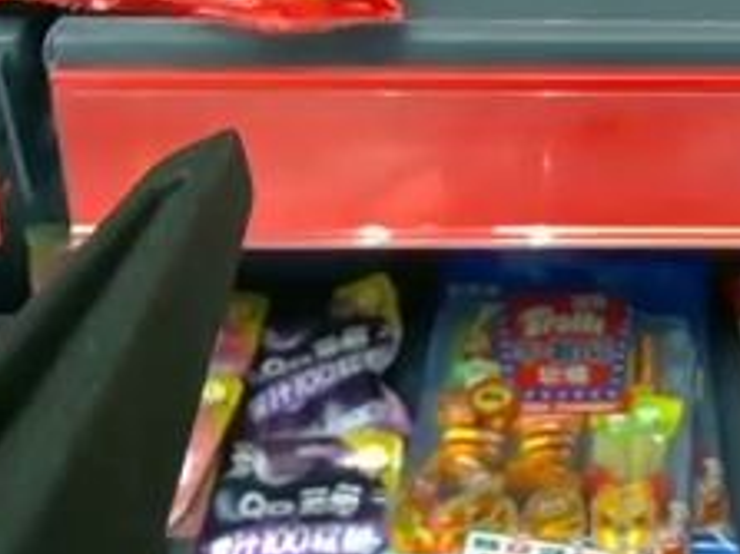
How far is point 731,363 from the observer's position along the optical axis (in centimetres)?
62.1

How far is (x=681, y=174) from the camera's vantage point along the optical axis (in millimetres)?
224

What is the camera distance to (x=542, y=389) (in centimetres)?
58.4

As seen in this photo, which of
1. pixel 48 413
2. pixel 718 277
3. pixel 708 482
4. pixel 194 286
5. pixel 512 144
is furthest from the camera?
pixel 718 277

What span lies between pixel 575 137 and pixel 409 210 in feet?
0.129

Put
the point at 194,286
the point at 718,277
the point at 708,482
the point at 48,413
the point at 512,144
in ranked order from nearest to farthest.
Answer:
the point at 48,413 < the point at 194,286 < the point at 512,144 < the point at 708,482 < the point at 718,277

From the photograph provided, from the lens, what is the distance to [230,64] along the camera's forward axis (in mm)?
239

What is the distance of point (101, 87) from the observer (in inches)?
9.70

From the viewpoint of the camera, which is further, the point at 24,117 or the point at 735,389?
the point at 735,389

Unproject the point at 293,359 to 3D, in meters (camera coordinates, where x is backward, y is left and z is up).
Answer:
(-0.670, 0.041, -0.049)

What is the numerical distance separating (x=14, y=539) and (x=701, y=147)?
174mm

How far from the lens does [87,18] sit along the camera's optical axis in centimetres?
25.0

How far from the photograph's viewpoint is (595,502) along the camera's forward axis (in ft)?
1.765

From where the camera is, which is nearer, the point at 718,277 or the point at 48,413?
the point at 48,413

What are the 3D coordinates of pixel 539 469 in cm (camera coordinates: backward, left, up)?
(-55.6, -8.8, -9.9)

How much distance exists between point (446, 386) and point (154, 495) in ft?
1.638

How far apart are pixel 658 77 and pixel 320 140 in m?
0.073

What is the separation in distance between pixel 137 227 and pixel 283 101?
127 millimetres

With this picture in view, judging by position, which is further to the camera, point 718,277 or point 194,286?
point 718,277

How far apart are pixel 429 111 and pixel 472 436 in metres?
0.367

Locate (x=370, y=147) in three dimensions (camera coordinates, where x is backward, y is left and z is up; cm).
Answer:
(-23.5, -0.1, 2.7)

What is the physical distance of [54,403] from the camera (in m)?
0.093

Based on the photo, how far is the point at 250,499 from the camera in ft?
2.019
